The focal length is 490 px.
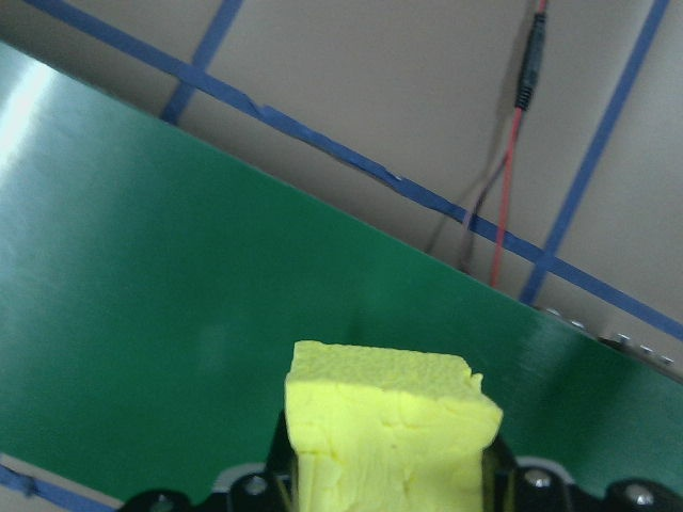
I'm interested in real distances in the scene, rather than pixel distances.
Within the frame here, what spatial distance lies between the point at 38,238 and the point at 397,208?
18.5cm

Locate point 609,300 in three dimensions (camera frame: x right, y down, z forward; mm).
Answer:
(168, 29, 314)

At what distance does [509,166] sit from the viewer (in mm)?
304

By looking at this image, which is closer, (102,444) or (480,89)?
(102,444)

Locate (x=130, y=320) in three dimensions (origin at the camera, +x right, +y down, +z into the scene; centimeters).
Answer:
(-9.0, 2.7, 20.7)

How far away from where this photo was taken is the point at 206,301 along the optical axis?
0.212 metres

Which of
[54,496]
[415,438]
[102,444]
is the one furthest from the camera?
[54,496]

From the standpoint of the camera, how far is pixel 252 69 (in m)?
0.283

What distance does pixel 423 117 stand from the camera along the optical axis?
298mm

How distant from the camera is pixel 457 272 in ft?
0.731

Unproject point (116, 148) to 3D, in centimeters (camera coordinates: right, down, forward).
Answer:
(-9.5, -4.4, 20.5)

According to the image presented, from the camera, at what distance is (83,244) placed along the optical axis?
0.204m

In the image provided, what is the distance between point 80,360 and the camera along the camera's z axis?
20.4 cm

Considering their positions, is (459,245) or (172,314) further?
(459,245)

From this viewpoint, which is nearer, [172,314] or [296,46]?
[172,314]

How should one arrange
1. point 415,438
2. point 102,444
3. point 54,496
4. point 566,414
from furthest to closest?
point 54,496
point 566,414
point 102,444
point 415,438

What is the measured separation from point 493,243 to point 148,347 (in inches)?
8.00

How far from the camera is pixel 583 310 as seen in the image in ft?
1.022

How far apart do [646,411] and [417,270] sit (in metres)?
0.132

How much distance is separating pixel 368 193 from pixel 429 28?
0.107 metres

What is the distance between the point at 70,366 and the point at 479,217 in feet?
0.754

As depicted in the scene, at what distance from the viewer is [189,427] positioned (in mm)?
211

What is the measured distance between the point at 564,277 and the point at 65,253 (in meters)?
0.274
